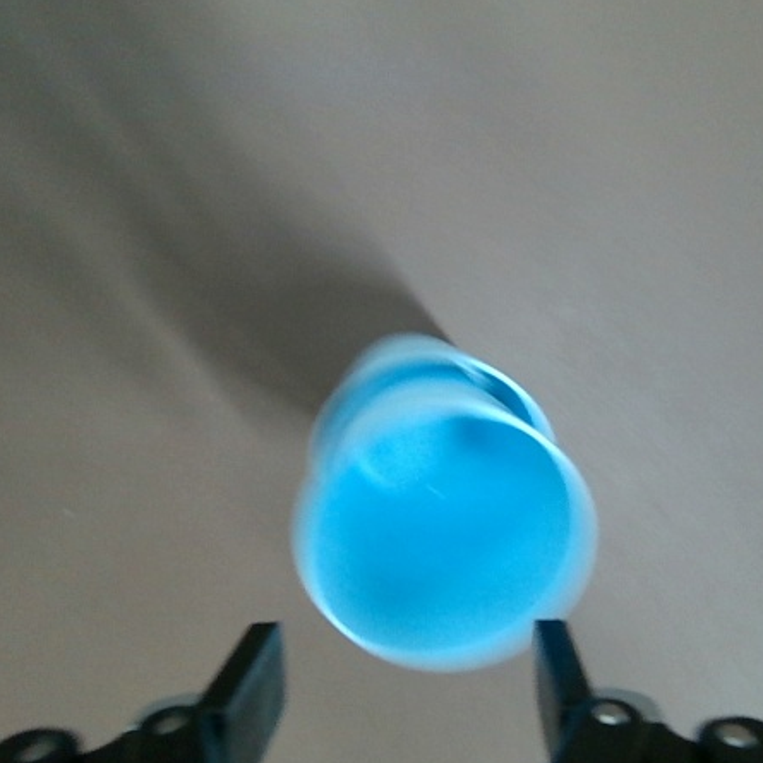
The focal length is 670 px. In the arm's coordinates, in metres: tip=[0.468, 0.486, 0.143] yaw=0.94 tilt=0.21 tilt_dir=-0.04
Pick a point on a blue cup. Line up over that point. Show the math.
Blue cup: at (443, 525)
Spot straight below the gripper: (391, 465)
Gap right in the picture ~ 0.019 m
Gap up in the picture ~ -0.021 m
Picture right, in the arm's axes = (cos(yaw), sin(yaw)) = (cos(0.94), sin(0.94)) = (0.590, 0.808)
Picture up, in the arm's axes = (-sin(yaw), cos(yaw)) = (-0.808, 0.590)
Move = gap right * picture right + gap up * picture up = 0.019 * (0.590, 0.808) + (-0.021) * (-0.808, 0.590) = (0.028, 0.003) m
Target = tip + move = (0.468, 0.486) + (0.028, 0.003) = (0.496, 0.489) m
Length of the move = sqrt(0.028**2 + 0.003**2) = 0.028 m
Already lined up (within 0.02 m)? 0.028 >= 0.02, so no
